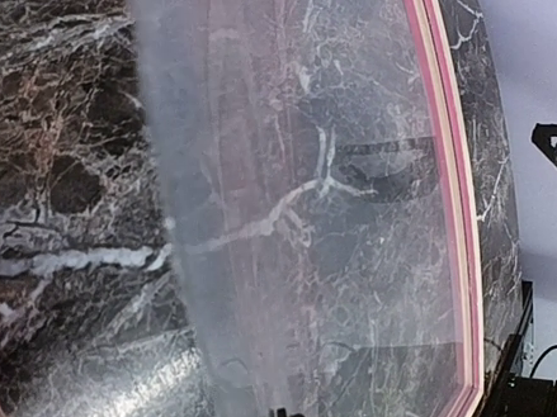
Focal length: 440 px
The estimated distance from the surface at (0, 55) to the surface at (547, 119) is 23.8 in.
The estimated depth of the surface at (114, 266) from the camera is 4.8 in.
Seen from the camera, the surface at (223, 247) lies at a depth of 6.0 in.
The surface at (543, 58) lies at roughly 18.7 in from the camera.
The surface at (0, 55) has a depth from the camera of 3.7 in.
